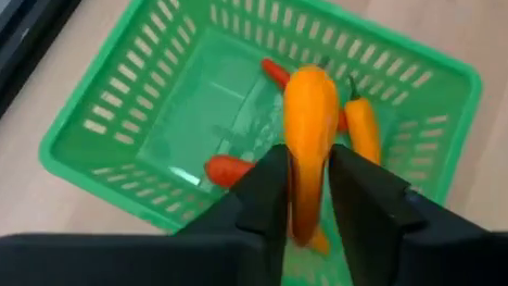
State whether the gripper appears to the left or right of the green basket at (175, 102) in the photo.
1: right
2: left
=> 1
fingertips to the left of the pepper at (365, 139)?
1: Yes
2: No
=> 1
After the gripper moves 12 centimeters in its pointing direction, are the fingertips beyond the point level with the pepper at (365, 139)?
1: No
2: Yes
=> 2
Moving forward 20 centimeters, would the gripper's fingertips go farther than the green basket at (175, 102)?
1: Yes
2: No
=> 1
